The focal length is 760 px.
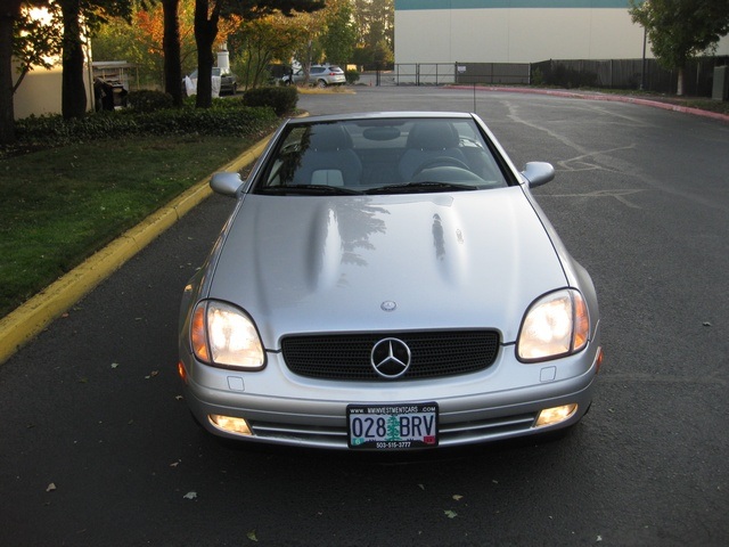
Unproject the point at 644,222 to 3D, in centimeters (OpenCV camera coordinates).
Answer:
(294, -53, 801)

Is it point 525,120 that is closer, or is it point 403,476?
point 403,476

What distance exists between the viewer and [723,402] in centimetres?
396

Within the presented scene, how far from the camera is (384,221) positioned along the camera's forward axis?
394cm

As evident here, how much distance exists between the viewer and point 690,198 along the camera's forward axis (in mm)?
9195

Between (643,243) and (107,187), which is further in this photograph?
(107,187)

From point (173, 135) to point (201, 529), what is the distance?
1355 centimetres

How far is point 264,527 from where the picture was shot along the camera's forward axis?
9.85 feet

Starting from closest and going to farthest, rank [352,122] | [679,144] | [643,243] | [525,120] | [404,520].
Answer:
[404,520]
[352,122]
[643,243]
[679,144]
[525,120]

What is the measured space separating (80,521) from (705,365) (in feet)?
11.3

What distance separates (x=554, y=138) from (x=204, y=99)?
885cm

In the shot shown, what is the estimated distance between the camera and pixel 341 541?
291 centimetres

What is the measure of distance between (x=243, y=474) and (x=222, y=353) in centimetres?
61

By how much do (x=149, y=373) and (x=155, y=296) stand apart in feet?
5.04

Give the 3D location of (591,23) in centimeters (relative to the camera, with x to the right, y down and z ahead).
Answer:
(1587, -1746, 5316)

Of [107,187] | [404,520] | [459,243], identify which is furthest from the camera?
[107,187]

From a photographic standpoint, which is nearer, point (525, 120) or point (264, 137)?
point (264, 137)

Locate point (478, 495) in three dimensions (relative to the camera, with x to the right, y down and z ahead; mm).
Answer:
(480, 929, 3191)

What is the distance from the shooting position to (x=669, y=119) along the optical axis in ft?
66.8

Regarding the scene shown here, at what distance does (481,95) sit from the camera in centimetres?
3422

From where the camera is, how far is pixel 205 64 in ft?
62.8

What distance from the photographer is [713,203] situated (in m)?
8.91

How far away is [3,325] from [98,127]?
1132 cm
